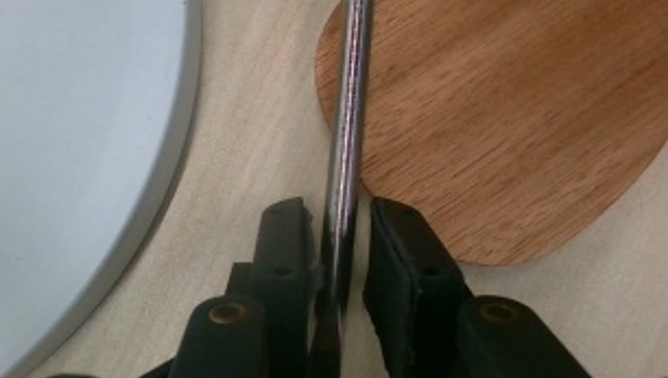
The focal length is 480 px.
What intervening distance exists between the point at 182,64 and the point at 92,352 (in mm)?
70

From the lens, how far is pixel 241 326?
6.4cm

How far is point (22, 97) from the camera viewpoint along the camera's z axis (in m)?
0.10

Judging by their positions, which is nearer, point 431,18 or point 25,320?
point 25,320

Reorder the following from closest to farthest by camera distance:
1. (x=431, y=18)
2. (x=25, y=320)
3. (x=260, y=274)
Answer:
1. (x=260, y=274)
2. (x=25, y=320)
3. (x=431, y=18)

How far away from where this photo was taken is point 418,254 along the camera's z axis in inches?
3.04

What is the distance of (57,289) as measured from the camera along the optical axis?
0.314ft

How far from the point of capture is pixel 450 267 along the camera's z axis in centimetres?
7.5

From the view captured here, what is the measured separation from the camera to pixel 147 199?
10.4 centimetres

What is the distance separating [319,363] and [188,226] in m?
0.05

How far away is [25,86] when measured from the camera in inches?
3.98

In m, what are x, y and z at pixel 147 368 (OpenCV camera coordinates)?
(-0.044, 0.042, 0.107)

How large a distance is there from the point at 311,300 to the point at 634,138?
89 mm

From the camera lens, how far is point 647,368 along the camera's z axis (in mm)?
119

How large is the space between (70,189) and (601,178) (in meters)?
0.12

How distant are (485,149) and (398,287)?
51mm

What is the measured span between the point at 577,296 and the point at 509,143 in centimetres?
4.1

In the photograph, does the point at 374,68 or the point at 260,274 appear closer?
the point at 260,274

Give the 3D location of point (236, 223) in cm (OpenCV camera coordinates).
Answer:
(-2.4, 0.8, 11.3)

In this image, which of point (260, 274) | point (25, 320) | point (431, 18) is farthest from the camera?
point (431, 18)

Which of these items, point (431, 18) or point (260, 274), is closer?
point (260, 274)

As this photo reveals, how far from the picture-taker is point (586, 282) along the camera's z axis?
0.394 feet

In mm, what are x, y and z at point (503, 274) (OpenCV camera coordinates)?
(41, 21, 118)
